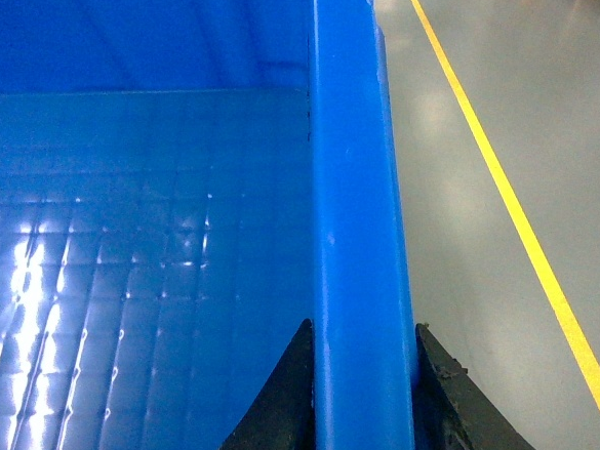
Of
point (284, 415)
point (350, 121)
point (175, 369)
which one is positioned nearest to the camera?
point (284, 415)

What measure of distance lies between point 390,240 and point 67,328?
0.223 m

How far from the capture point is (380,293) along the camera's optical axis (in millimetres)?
73

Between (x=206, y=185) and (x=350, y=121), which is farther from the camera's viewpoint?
(x=206, y=185)

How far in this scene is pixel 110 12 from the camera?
0.236 metres

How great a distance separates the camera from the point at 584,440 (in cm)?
97.5

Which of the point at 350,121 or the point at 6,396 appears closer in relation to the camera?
the point at 350,121

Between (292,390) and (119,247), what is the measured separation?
0.703 feet

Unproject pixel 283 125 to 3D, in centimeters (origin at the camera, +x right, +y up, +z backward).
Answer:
(-1.1, 6.6, -27.4)

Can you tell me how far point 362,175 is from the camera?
80 mm

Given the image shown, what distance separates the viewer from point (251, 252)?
24.3 cm

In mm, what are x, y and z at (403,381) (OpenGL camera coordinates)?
(18, -27, -70)

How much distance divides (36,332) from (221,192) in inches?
5.16

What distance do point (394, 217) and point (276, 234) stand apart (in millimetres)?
173

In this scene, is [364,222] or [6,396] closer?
[364,222]

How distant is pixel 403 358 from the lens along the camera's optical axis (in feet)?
0.233

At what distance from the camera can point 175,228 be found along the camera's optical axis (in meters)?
0.253

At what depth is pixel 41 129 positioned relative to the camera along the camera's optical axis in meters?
0.289

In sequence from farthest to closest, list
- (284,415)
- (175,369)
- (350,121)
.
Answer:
(175,369)
(350,121)
(284,415)

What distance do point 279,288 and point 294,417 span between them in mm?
171

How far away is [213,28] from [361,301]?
0.718ft

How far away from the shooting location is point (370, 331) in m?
0.071

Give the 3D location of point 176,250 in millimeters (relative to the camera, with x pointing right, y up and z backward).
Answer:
(-74, -16, -247)
